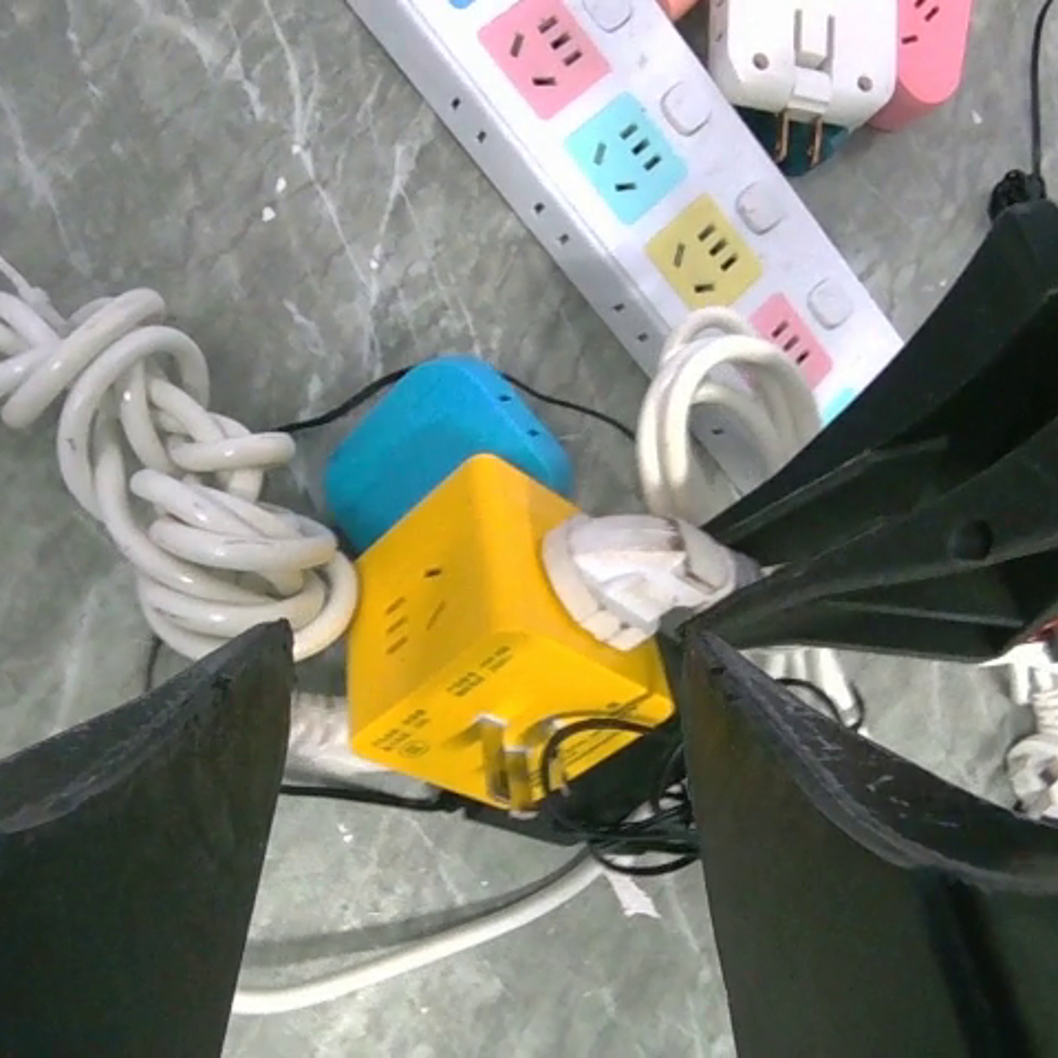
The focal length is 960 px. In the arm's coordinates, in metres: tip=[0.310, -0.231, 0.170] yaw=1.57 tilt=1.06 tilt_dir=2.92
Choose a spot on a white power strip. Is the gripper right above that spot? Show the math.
White power strip: pixel (571, 93)
Where the gripper would land: (370, 649)
Offset right in the picture ≈ 0.066 m
Offset up in the picture ≈ 0.177 m
Picture right, in the arm's axes = (cos(yaw), sin(yaw)) = (cos(1.57), sin(1.57)) = (0.001, 1.000)
Picture up, in the arm's axes = (-sin(yaw), cos(yaw)) = (-1.000, 0.001)
Move = offset right * picture right + offset up * picture up = 0.066 * (0.001, 1.000) + 0.177 * (-1.000, 0.001) = (-0.177, 0.066) m
Target = tip + move = (0.310, -0.231) + (-0.177, 0.066) = (0.133, -0.165) m
Distance to move = sqrt((-0.177)^2 + 0.066^2) = 0.189 m
Lined up (within 0.02 m)? 0.189 >= 0.02, so no
